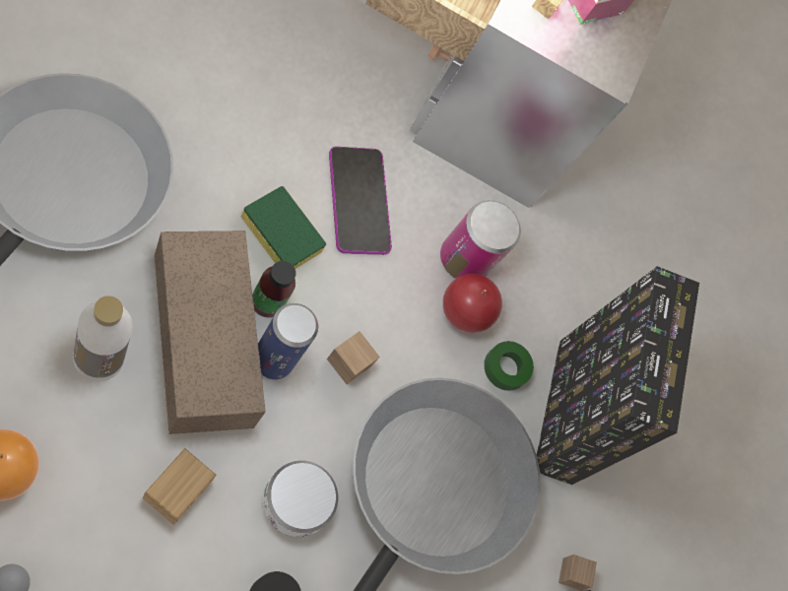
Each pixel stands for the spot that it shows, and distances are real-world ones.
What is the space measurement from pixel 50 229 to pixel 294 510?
45.1 centimetres

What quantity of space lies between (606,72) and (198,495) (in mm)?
686

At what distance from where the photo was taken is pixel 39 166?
1.428 metres

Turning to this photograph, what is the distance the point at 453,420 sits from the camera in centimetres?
146.8

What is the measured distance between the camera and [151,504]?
1.319 metres

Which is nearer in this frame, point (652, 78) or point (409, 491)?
point (409, 491)

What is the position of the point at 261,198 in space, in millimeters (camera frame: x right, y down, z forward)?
(-169, -124, 1475)

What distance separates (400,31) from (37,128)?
534 mm

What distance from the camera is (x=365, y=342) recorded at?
143.1 cm

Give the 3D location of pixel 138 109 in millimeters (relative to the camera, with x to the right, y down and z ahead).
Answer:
(-322, -234, 1459)

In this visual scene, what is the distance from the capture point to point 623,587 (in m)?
1.459

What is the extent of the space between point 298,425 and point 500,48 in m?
0.513

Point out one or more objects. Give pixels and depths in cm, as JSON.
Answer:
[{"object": "phone", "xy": [360, 201], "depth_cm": 153.8}, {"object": "cube", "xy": [577, 572], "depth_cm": 141.3}]

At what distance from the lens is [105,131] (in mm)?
1471

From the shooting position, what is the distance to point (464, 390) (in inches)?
57.15

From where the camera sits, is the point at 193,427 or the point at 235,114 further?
the point at 235,114

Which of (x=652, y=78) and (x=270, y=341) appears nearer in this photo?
(x=270, y=341)

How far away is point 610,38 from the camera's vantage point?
1395 mm
